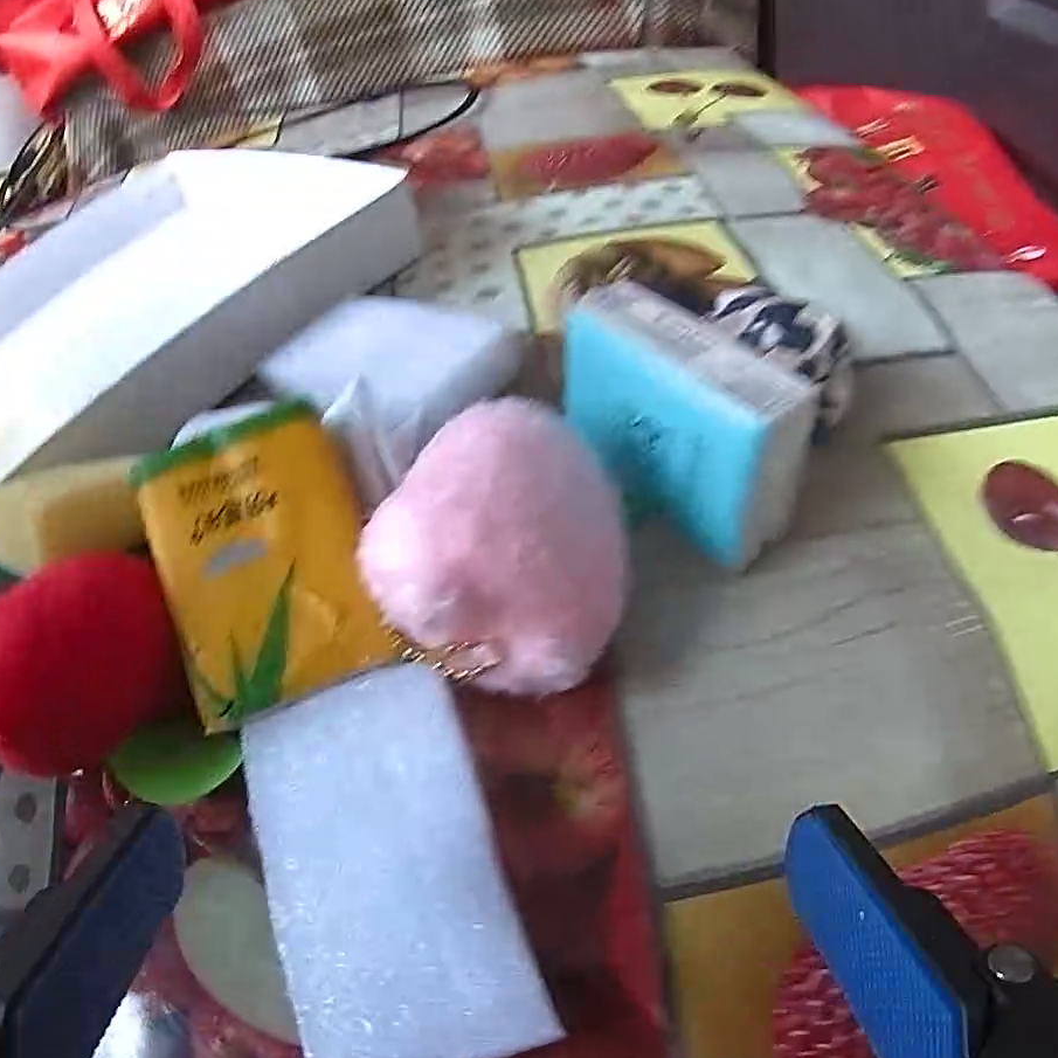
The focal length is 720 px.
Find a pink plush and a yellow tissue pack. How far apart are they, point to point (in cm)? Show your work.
Pink plush: pixel (495, 555), depth ≈ 14.4 cm
Yellow tissue pack: pixel (248, 509), depth ≈ 16.4 cm
Offset in the image plane ≈ 6.0 cm
Depth offset = 16.4 - 14.4 = 2.0 cm
Total distance = sqrt(offset in the image plane^2 + depth offset^2) = sqrt(6.0^2 + 2.0^2) = 6.3 cm
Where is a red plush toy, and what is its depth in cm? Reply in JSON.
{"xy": [67, 661], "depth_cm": 14.1}
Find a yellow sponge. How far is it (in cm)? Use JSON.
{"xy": [73, 509], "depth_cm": 18.0}
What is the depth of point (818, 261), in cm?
25.7
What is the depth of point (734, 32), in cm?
51.0
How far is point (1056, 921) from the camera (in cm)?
11.3
